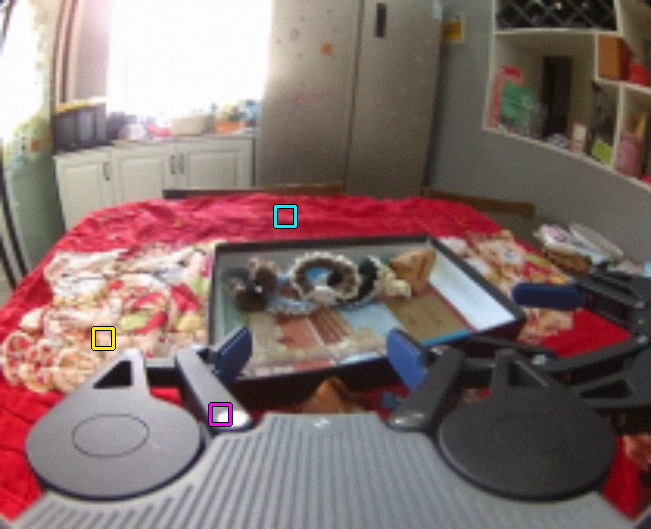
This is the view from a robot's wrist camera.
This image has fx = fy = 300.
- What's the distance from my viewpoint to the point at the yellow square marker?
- Roughly 9.7 inches.
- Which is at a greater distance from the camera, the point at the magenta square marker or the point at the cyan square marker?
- The point at the cyan square marker.
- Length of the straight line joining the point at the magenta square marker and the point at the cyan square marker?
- Roughly 20.2 inches.
